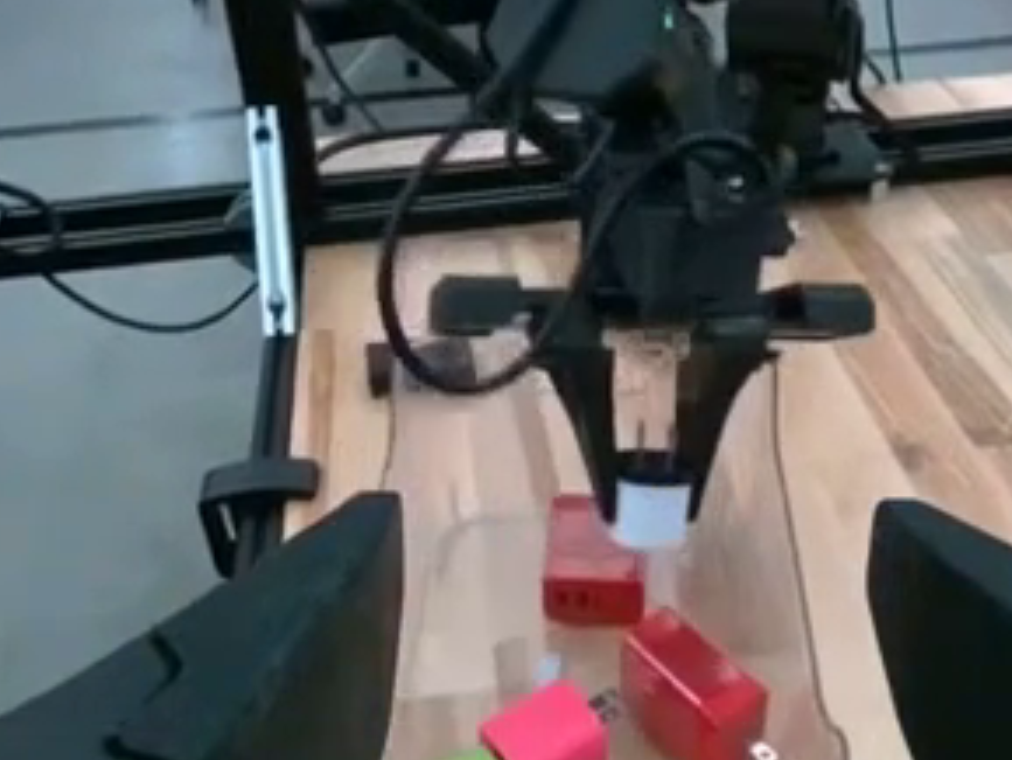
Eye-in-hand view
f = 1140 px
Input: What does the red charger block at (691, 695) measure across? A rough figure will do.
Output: 60 mm
